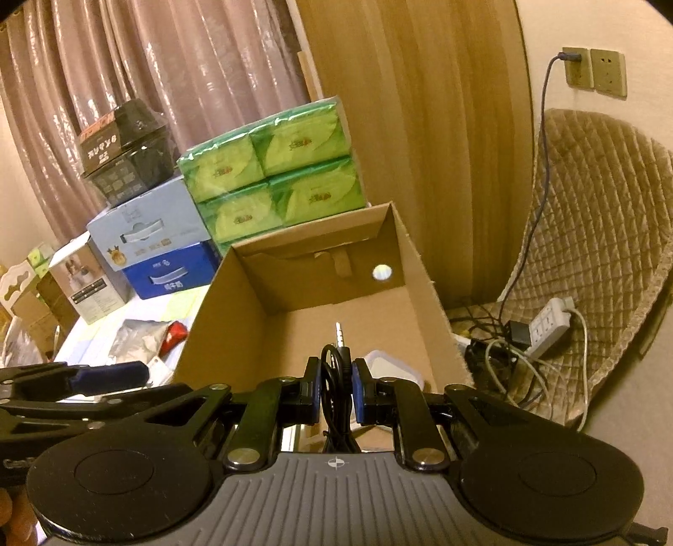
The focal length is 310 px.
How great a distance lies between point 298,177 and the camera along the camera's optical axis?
1.463 feet

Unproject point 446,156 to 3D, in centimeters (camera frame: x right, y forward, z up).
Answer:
(25.9, 65.7, 31.5)

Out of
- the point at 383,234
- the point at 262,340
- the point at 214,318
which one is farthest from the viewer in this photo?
the point at 262,340

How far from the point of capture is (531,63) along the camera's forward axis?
19.31 inches

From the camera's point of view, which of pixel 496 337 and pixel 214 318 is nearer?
pixel 214 318

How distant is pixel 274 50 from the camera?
42.04 inches

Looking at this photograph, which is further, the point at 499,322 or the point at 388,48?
the point at 499,322

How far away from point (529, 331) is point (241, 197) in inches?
25.68

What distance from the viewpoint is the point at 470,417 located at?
69 mm

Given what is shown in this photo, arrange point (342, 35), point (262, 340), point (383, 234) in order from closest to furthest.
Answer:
1. point (383, 234)
2. point (262, 340)
3. point (342, 35)

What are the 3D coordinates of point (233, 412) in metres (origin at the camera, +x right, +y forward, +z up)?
(-0.029, 0.082, -0.035)

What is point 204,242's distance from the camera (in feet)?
1.782

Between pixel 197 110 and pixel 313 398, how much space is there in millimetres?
1618

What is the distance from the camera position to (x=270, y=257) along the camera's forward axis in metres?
0.401

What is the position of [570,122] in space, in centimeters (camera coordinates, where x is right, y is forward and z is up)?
(45.9, 41.9, 33.1)

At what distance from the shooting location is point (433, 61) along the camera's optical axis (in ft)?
1.703

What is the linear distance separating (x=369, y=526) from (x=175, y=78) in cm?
168.9

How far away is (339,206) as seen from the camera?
0.473 metres

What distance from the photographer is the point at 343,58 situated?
512mm

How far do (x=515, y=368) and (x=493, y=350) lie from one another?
3.69 inches

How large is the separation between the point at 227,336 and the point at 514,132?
0.770 m

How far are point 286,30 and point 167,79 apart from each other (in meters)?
0.607

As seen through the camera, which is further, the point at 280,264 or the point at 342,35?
the point at 342,35
